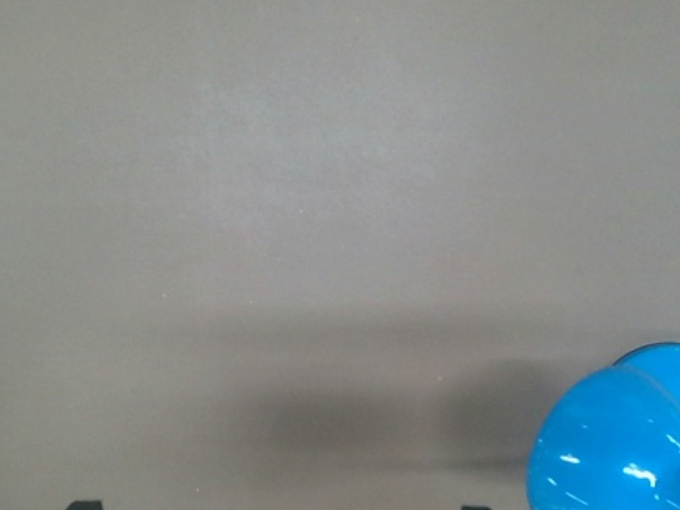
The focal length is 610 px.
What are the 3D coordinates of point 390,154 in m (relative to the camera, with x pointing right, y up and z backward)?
(0.045, 0.090, -0.553)

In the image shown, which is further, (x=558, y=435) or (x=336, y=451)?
(x=336, y=451)

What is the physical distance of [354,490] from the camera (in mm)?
570

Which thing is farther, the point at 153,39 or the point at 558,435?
the point at 153,39

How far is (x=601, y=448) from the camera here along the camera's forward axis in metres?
0.338

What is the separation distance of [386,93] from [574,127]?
17.1cm

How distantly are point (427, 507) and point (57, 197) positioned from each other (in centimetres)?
45.5

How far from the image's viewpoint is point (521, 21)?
0.548 metres

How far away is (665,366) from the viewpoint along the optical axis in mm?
558

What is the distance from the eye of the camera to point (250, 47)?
21.49 inches

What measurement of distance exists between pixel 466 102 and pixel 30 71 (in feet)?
1.282

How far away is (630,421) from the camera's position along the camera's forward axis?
34.3 cm

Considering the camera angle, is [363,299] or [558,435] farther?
[363,299]

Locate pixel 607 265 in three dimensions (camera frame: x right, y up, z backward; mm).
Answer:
(246, -10, -562)

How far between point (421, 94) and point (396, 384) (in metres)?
0.265

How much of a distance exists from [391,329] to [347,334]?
0.041 m

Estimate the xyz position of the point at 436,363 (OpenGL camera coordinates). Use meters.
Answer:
(0.091, -0.102, -0.565)

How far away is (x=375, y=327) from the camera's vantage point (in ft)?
1.843

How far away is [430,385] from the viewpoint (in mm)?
566

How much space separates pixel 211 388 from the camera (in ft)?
1.846

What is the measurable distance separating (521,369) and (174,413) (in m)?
0.331
